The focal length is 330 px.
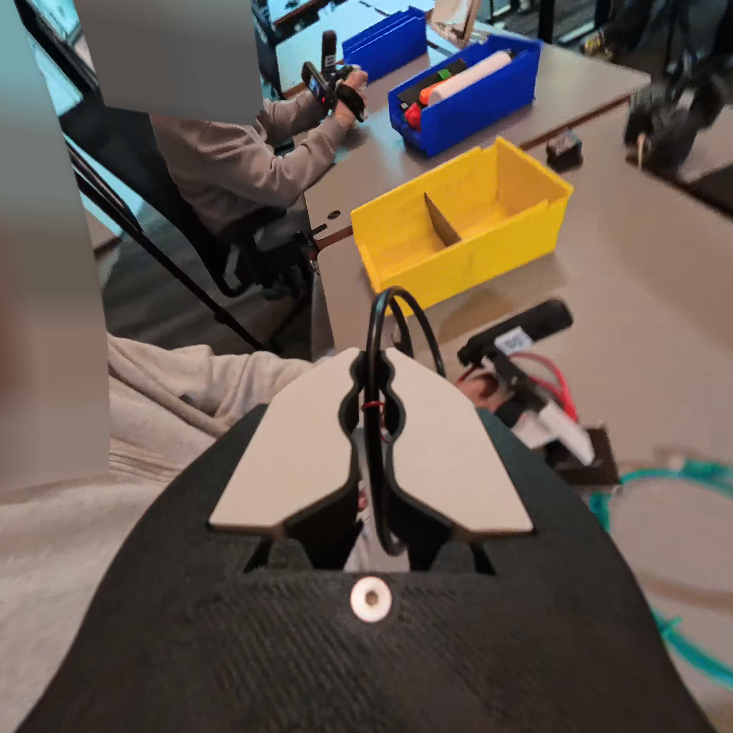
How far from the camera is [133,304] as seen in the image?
260.5 centimetres

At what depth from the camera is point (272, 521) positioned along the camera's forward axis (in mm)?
65

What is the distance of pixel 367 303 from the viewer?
0.607 m

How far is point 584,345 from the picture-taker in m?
0.418

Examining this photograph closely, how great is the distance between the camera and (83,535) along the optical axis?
0.892ft

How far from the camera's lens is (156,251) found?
0.833 metres

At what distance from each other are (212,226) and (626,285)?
113.2cm

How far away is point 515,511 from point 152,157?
1324 mm

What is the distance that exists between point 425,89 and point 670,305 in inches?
27.98

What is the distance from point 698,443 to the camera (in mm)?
322

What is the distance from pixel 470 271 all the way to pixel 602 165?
341 mm

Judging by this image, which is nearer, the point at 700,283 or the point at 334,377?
the point at 334,377

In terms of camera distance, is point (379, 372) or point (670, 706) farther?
point (379, 372)

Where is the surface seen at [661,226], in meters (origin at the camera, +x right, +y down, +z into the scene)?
(0.424, -0.201, 0.470)

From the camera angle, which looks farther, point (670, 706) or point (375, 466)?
point (375, 466)

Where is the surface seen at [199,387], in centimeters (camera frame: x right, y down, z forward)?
(-22.0, 2.8, 44.2)

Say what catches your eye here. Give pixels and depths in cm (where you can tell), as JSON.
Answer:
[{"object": "coiled black ethernet cord", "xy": [375, 424]}, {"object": "dark divider", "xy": [442, 225], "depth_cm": 56.6}]

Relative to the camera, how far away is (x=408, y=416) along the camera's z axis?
0.092 m
